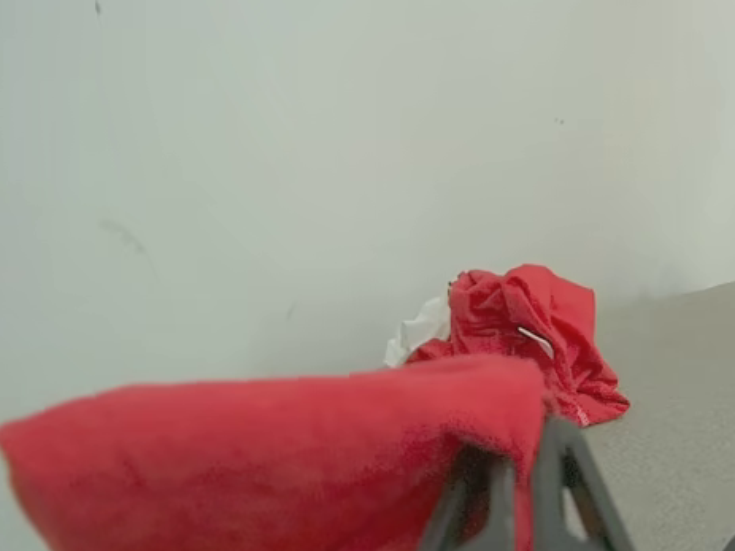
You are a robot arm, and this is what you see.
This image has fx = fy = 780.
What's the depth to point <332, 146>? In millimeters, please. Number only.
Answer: 760
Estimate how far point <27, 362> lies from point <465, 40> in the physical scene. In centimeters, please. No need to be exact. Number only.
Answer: 51
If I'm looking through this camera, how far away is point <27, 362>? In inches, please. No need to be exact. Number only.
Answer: 25
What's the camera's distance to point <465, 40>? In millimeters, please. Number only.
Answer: 829
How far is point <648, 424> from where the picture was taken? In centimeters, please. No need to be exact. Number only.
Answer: 66
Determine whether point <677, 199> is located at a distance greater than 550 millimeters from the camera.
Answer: yes
